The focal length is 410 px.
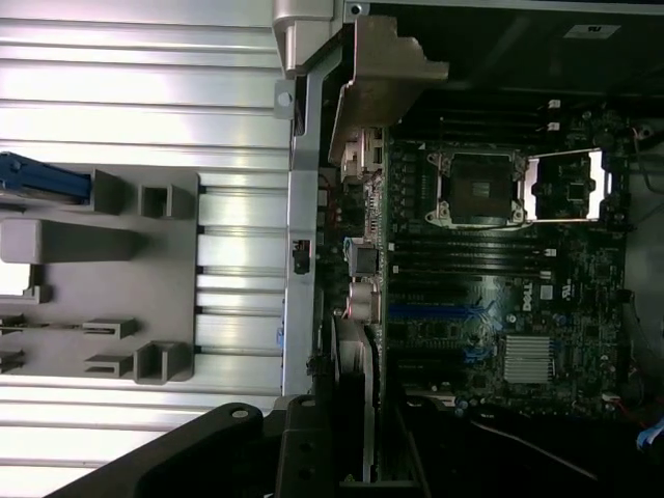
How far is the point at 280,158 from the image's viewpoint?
399 millimetres

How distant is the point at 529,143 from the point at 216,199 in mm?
304

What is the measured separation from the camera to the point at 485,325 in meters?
0.384

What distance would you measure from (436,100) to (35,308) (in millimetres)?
436

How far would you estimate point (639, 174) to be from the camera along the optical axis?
385mm

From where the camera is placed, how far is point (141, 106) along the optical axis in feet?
1.316

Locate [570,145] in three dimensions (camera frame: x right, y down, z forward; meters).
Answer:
(0.226, -0.102, 0.382)

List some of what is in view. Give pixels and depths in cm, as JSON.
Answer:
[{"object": "open CPU socket", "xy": [477, 187], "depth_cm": 38.1}, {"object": "gpu", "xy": [358, 379], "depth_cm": 12.7}]

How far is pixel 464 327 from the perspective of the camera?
0.384m

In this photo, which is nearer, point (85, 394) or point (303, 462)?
point (303, 462)

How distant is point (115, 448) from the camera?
406 mm

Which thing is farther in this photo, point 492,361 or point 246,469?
point 492,361

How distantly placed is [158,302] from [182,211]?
0.309ft

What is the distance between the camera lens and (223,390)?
0.404 metres

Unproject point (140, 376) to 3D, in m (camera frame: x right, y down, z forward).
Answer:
(-0.170, 0.109, 0.362)

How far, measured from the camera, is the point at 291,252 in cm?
23.5

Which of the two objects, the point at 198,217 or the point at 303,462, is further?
the point at 198,217

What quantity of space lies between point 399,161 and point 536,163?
0.124m
